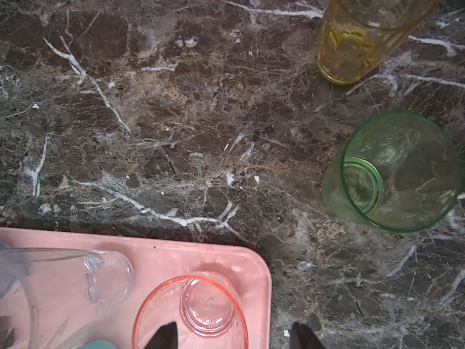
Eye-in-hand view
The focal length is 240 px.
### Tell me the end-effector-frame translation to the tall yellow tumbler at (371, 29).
11.2 cm to the right, 11.4 cm up and 16.1 cm forward

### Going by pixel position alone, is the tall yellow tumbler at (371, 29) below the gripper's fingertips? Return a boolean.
false

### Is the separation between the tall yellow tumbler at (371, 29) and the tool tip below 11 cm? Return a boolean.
false

